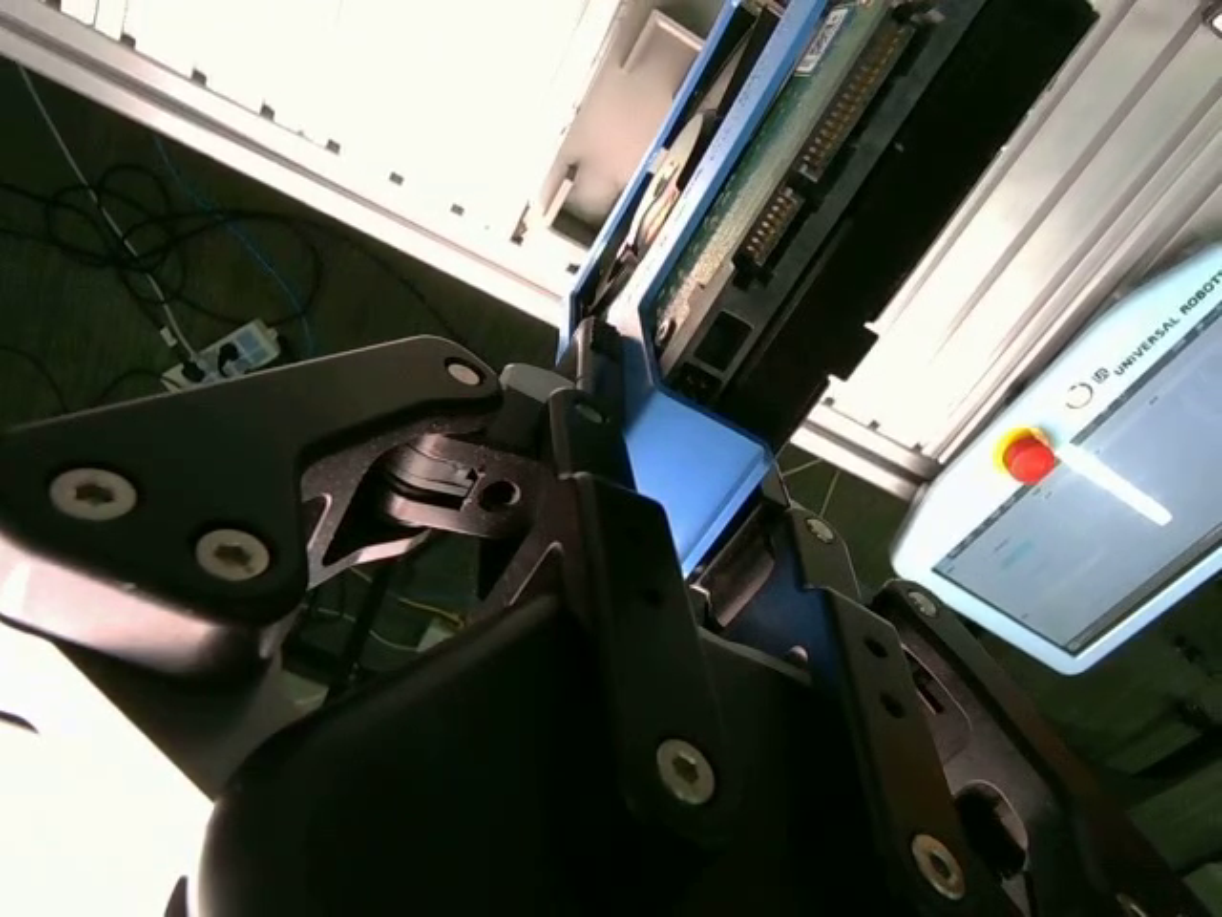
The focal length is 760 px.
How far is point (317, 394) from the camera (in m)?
0.09
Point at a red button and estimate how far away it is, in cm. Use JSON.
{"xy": [1028, 459], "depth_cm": 48.6}
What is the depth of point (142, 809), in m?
0.06
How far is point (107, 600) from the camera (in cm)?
6.1
